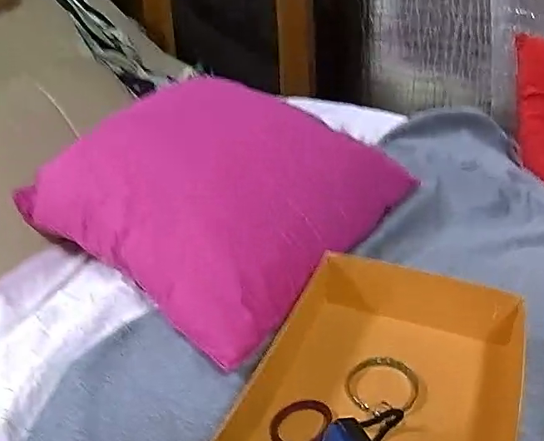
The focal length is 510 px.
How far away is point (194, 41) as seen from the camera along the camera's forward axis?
112.2cm

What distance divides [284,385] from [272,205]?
0.180 meters

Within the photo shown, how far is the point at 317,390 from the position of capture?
1.311 ft

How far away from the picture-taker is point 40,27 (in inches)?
31.60

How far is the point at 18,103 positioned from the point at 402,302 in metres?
0.564

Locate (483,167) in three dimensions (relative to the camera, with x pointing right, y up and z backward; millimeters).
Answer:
(333, 89, -748)

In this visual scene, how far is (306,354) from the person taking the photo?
0.437m

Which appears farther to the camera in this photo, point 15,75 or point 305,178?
point 15,75

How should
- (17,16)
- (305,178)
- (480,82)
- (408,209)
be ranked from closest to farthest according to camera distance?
(305,178) → (408,209) → (17,16) → (480,82)

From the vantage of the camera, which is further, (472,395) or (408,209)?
(408,209)

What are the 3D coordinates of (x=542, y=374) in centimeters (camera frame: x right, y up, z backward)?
(26.3, -13.1, -41.9)

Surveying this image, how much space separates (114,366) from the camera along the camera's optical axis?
16.53 inches

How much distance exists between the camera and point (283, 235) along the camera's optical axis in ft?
1.582

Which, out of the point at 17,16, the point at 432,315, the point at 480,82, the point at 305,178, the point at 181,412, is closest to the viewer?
the point at 181,412

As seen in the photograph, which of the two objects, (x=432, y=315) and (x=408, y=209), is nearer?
(x=432, y=315)

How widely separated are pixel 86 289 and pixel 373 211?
1.117 feet

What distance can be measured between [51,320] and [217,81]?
1.285ft

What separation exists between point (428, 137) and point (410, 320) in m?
0.418

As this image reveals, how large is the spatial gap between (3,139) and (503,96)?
3.378 feet

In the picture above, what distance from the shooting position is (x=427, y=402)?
1.267 ft

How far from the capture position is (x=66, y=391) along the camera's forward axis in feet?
1.289

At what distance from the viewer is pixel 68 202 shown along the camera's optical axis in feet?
1.730

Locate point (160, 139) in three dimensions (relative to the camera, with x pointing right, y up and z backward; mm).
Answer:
(-121, 91, -555)
